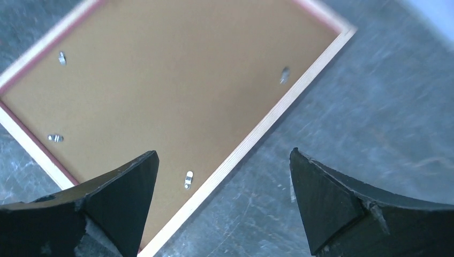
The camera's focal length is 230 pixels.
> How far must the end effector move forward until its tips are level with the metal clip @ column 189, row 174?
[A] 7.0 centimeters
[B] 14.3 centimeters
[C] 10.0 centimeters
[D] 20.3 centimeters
A
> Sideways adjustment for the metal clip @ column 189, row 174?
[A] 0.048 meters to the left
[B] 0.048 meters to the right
A
